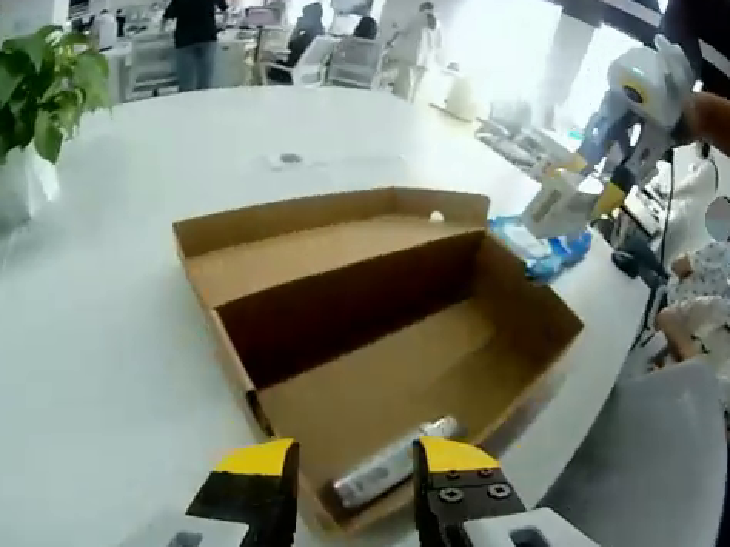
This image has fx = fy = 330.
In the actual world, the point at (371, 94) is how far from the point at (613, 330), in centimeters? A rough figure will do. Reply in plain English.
distance from the point at (371, 94) to the point at (613, 330) is roughly 108cm

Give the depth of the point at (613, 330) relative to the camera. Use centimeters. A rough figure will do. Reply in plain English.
Looking through the camera, the point at (613, 330) is about 43cm away.

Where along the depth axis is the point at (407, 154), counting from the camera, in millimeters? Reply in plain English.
The point at (407, 154) sits 682mm from the camera.

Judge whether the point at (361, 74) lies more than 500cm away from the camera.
nope

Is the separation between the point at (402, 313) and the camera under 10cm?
nope

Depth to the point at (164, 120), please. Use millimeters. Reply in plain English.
The distance from the camera to the point at (164, 120) is 597mm.

